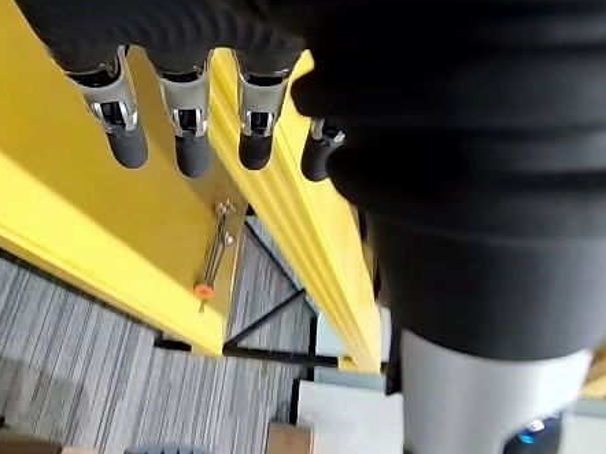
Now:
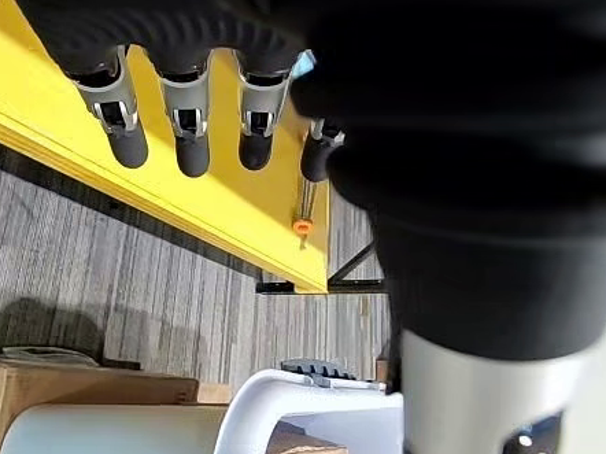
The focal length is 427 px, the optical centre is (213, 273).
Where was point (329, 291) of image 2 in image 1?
[225, 355]
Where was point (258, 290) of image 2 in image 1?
[156, 344]
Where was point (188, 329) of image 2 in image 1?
[70, 382]
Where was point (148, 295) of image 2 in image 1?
[29, 343]
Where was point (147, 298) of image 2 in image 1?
[27, 346]
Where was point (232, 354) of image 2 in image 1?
[116, 411]
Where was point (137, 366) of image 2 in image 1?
[0, 421]
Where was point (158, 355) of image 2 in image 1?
[29, 409]
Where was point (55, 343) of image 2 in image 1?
out of view
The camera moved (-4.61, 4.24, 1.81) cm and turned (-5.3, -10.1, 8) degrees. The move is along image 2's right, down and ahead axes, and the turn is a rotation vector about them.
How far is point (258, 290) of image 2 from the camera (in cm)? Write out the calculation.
Same point in image 1: (156, 344)
Lens distortion: small
With the camera's turn undone = (156, 344) rotated by (5.3, 10.1, -8) degrees = (239, 306)
Disparity in x = 239 − 258 = -19 px
Pixels from centre = 239 − 213 = 26 px
Depth = (focal length × move right − pixels from centre × move ahead) / disparity = (427 × (-4.61) − 26 × 1.81) / (-19) = (-1968.47 − 47.06) / (-19) = -2015.53 / (-19) = 106.1 cm
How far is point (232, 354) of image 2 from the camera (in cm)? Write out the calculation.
Same point in image 1: (116, 411)
Lens distortion: small
With the camera's turn undone = (116, 411) rotated by (5.3, 10.1, -8) degrees = (211, 373)
Disparity in x = 211 − 232 = -21 px
Pixels from centre = 211 − 213 = -2 px
Depth = (focal length × move right − pixels from centre × move ahead) / disparity = (427 × (-4.61) − (-2) × 1.81) / (-21) = (-1968.47 − (-3.62)) / (-21) = -1964.85 / (-21) = 93.6 cm
